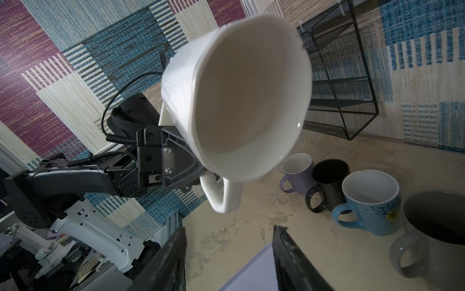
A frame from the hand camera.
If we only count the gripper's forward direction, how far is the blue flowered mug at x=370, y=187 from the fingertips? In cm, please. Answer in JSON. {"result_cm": 19.9}
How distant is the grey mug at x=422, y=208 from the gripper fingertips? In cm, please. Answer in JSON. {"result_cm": 33.8}
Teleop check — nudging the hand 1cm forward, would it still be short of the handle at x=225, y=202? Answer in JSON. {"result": true}
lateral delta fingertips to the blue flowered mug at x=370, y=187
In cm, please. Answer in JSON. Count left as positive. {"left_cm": -29.5}
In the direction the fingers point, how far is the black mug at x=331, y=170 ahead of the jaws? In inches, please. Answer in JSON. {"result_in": 11.2}
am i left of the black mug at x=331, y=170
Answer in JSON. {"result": true}
